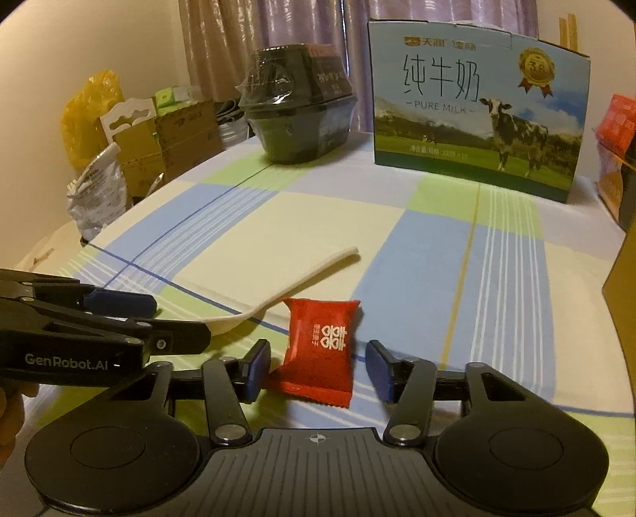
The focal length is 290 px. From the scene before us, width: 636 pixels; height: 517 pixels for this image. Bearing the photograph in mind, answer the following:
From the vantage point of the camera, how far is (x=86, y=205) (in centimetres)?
79.5

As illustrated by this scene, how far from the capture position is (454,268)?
0.210 metres

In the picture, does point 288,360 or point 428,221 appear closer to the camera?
point 288,360

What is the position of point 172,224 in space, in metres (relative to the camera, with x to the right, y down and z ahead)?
(-0.164, -0.057, 0.308)

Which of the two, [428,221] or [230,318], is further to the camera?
[428,221]

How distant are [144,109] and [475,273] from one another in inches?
60.34

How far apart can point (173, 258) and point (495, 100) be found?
1.260 feet

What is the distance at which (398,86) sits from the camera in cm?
29.6

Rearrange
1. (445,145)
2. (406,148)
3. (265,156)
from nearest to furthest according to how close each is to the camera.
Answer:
(445,145) → (406,148) → (265,156)

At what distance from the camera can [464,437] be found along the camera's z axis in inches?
2.03

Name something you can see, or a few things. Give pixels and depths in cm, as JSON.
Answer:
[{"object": "red candy", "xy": [320, 350], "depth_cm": 15.1}]

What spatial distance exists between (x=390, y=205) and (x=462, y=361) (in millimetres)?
183

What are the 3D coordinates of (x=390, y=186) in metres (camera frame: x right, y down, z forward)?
(0.084, -0.102, 0.325)

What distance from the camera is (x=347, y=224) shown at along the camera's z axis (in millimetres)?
270

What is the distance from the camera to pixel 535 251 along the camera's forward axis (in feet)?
0.704

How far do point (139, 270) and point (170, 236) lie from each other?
0.055 metres

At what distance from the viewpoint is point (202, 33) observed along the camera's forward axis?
121.4 cm

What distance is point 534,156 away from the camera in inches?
10.46
